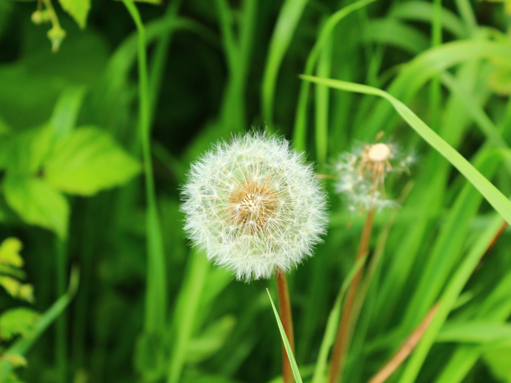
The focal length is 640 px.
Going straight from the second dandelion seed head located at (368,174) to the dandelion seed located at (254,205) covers 56 millimeters.
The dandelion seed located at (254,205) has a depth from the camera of 186 millimeters.
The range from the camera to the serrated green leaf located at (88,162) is 278 millimeters.
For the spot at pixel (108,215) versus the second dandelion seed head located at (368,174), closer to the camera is the second dandelion seed head located at (368,174).
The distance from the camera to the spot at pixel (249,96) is 399 millimeters.
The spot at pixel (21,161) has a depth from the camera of 269 millimeters.
